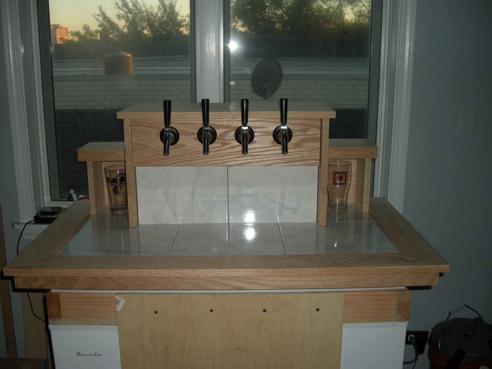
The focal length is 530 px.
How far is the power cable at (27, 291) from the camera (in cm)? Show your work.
Edge pixels: (27, 221), (39, 320)
Actual span ≈ 35.3 cm
Apparent span = √((39 - 27)² + (320 - 221)²) = 100 px
Distance = focal length · actual span / apparent span = 530 · 35.3 / 100 = 187.1 cm
